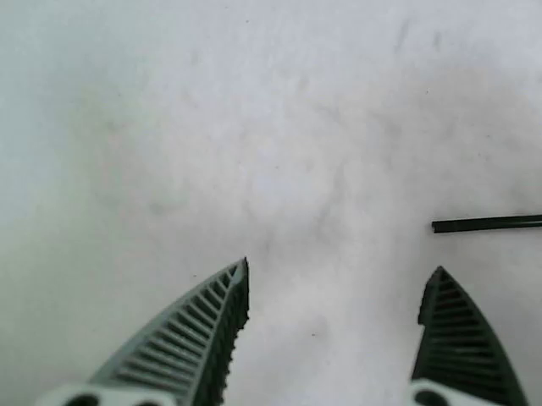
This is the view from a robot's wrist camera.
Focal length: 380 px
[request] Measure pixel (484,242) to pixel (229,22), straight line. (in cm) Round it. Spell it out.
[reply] Thirteen centimetres.
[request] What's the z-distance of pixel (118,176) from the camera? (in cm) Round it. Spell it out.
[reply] Sixteen centimetres.
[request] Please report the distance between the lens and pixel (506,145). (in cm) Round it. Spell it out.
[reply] Fifteen centimetres.
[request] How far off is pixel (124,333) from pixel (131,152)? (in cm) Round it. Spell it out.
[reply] Seven centimetres.
